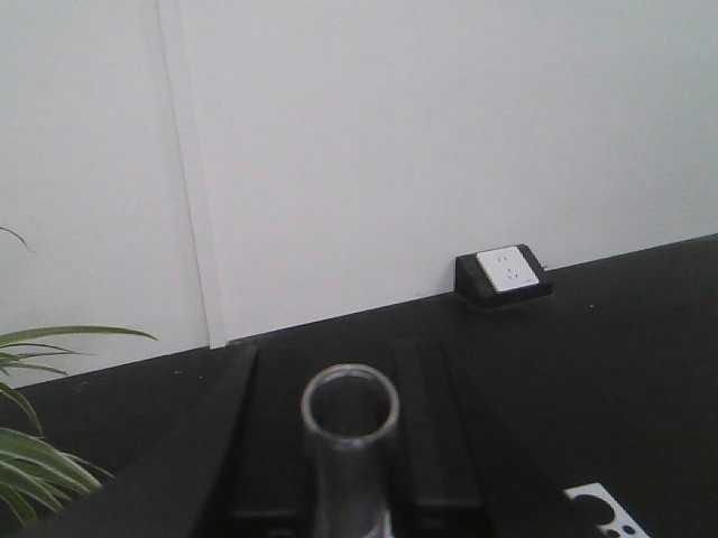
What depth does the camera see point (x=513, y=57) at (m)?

Point (x=513, y=57) sits about 0.913 m away.

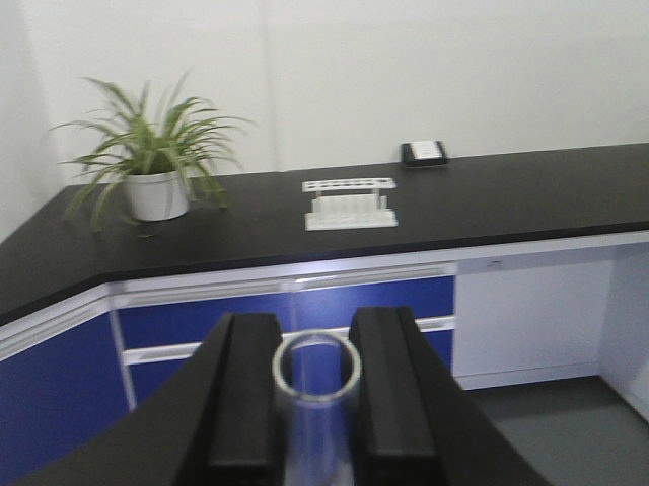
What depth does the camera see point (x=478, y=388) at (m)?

Point (x=478, y=388) sits about 1.750 m away.

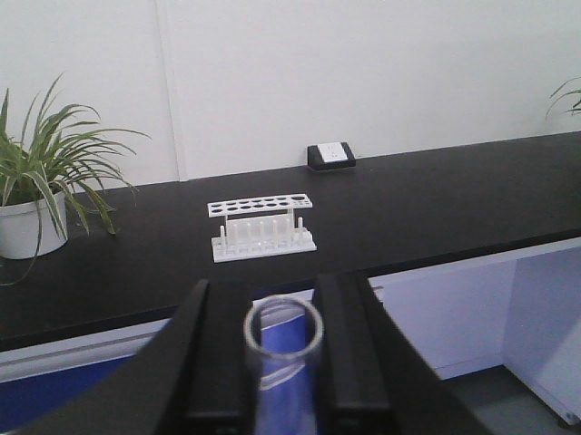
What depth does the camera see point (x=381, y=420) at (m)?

Point (x=381, y=420) sits about 0.071 m away.

